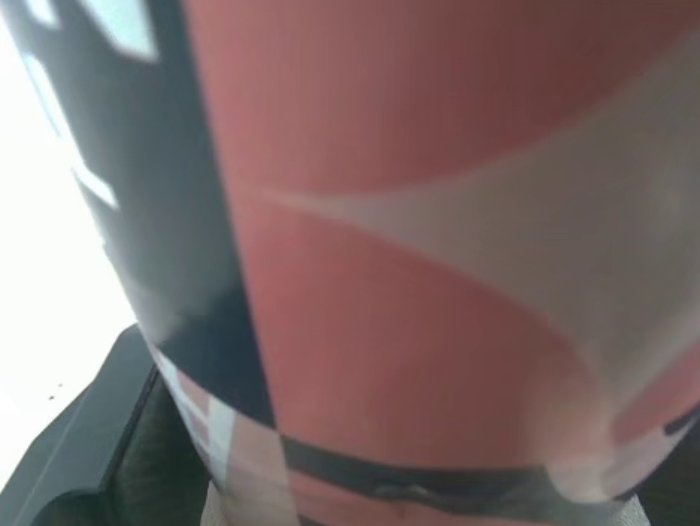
how far is it the surface at (626, 208) to the tube located at (447, 233)
Use cm.
1.2
Range to the tube located at (447, 233) (cm)?
4.0
How far into the scene is the surface at (626, 208), counting from the camera (cm)?
3.9
i need the depth for the surface at (685, 66)
Use cm.
3.4
